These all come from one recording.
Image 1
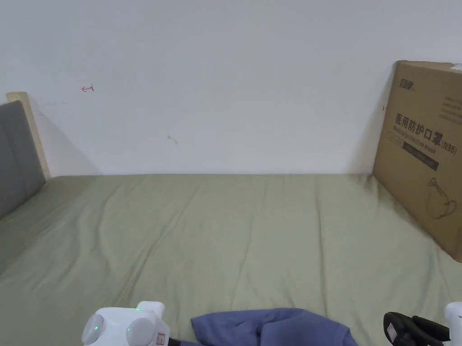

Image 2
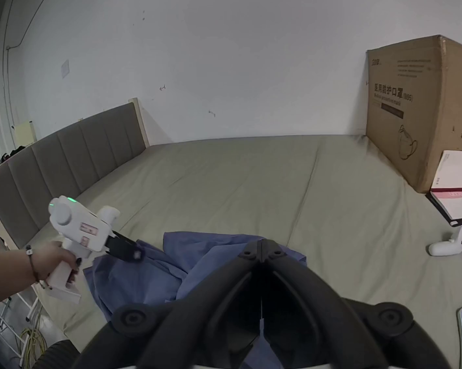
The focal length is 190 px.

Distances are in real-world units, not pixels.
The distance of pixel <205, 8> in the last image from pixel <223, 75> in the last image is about 0.449 metres.
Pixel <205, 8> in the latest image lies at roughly 0.732 metres from the camera.
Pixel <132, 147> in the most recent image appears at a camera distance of 1.170 metres.
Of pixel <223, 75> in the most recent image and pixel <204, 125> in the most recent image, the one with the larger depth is pixel <204, 125> in the most recent image.
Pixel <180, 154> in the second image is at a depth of 1.018 metres.
